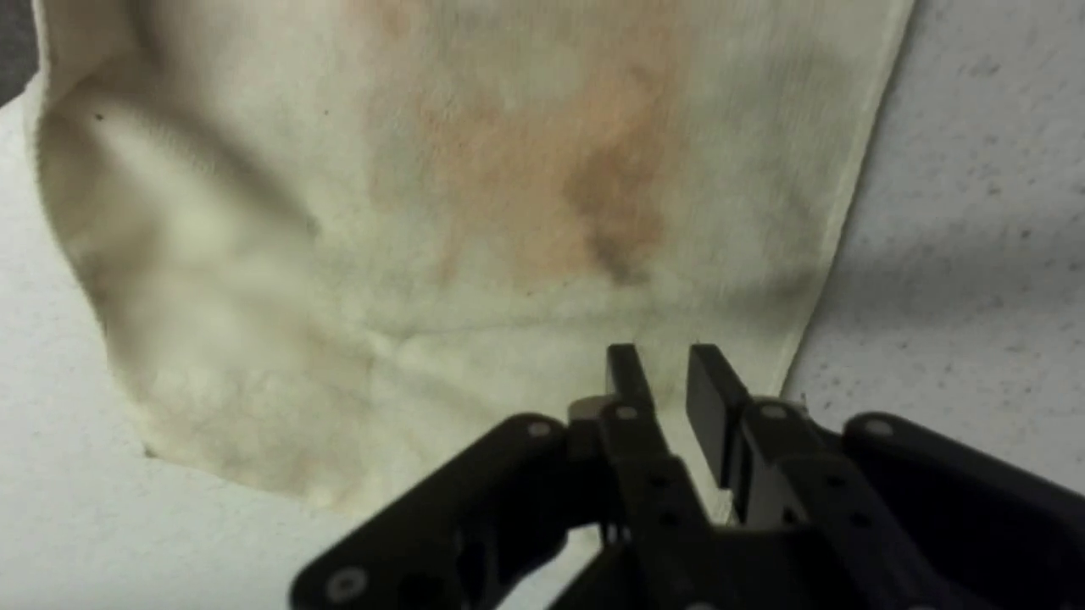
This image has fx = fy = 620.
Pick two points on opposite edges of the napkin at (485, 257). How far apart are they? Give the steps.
True size ≈ 30.0 cm
Edge pixels: (64, 257), (832, 257)
Apparent size = 832 - 64 = 768 px
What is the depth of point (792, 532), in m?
0.096
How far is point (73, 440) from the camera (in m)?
0.348
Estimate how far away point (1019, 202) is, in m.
0.182
